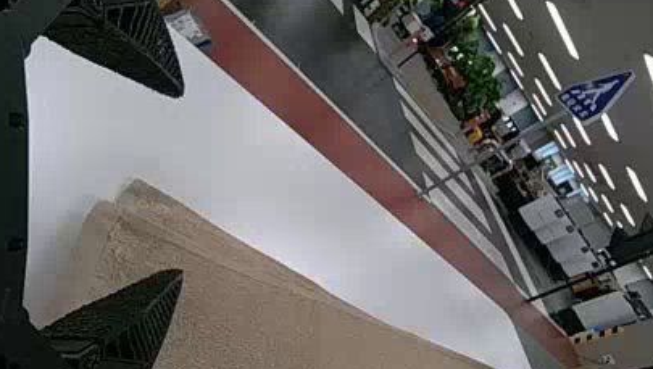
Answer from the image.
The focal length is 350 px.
Operator: Please identify which of point column 195, row 234 and point column 437, row 261 is nearest the camera.
Robot: Point column 195, row 234
Operator: How far off is point column 455, row 326 from whoever took this picture?
Robot: 623 mm
Operator: Which one is closer up, point column 357, row 260 or point column 592, row 107?
Robot: Point column 357, row 260
Operator: Could you work out the distance between point column 592, row 107 and point column 357, row 260?
Robot: 3230 mm
